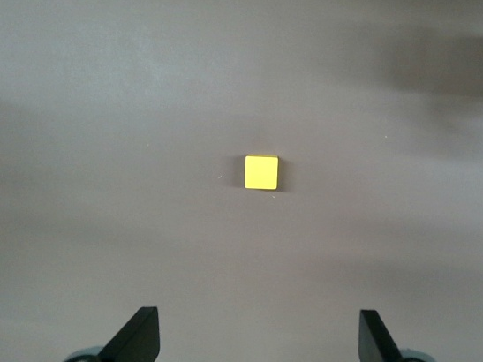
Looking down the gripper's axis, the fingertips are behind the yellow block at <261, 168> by 15 inches.
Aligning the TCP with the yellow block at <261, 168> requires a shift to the left.
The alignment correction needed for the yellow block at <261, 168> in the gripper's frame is 1 inch left and 2 inches up.
